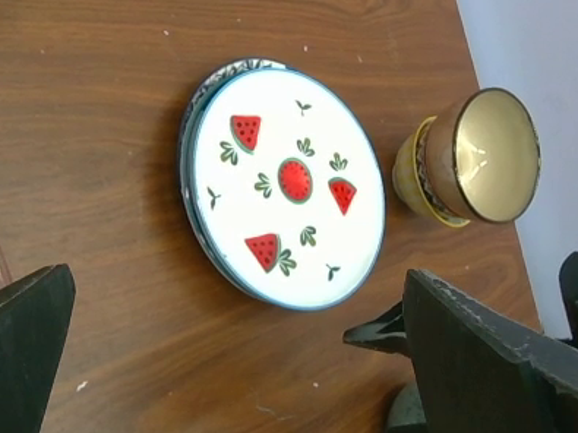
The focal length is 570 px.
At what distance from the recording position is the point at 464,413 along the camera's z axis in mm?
108

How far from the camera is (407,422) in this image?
1.736ft

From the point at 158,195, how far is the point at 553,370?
38.0cm

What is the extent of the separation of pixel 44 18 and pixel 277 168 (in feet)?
0.698

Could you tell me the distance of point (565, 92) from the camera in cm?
80.3

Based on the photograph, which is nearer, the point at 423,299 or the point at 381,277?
the point at 423,299

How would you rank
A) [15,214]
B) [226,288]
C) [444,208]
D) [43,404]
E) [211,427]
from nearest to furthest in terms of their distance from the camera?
[43,404] < [15,214] < [211,427] < [226,288] < [444,208]

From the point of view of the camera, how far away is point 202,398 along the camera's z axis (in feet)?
1.418

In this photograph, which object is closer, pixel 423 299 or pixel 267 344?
pixel 423 299

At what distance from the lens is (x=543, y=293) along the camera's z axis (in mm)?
855

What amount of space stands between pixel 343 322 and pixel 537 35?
54.3 centimetres

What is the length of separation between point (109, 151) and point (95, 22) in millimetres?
103

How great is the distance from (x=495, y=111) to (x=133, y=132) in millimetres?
346

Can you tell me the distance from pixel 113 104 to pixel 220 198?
10.7 cm

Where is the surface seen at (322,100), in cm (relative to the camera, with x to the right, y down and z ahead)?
(3.1, -10.7, 52.1)

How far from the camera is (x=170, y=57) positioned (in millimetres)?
466

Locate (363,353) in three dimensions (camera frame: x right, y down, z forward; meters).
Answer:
(0.071, 0.131, 0.559)

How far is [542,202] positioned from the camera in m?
0.850

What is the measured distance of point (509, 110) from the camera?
1.843 ft

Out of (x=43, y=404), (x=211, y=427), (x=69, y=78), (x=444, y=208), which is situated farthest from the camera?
(x=444, y=208)

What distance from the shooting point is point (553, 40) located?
0.802 metres

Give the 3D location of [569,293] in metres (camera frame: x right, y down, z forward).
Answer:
(0.152, 0.041, 0.316)

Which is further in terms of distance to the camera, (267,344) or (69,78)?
(267,344)
